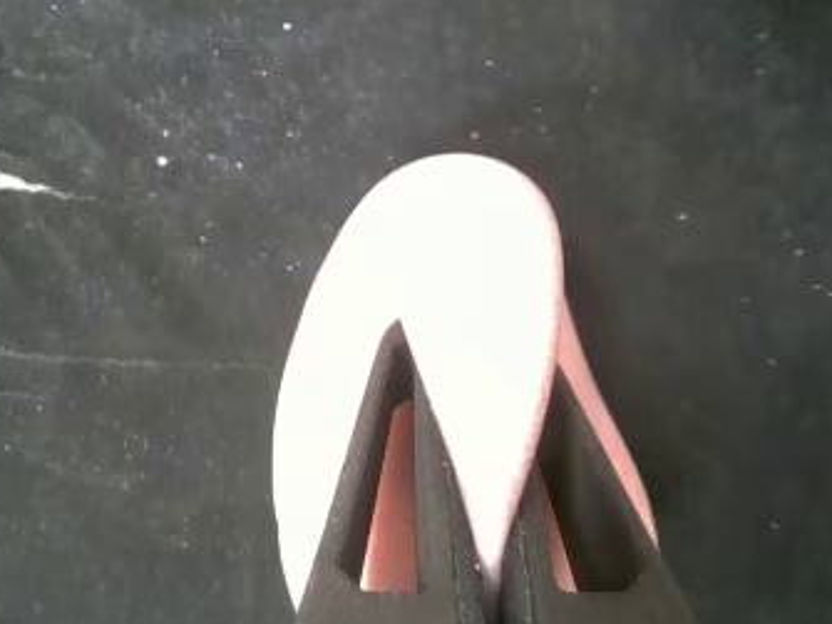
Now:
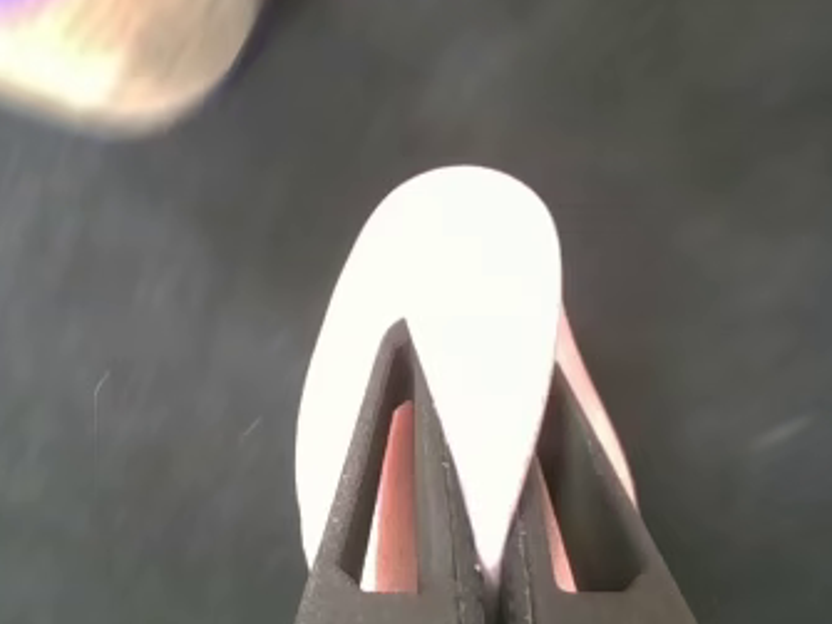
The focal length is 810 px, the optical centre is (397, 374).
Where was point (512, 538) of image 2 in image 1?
on the gripper
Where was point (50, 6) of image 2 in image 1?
out of view
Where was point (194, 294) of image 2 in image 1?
out of view
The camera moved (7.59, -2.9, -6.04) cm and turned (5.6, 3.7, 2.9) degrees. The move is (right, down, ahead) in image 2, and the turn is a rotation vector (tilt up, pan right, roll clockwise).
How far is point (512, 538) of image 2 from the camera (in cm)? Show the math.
Match in image 1: it moves with the camera, so can't triangulate
Depth ≈ 8.9 cm
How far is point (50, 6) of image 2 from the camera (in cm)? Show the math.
Match in image 1: out of view, so can't triangulate
Depth ≈ 18.2 cm
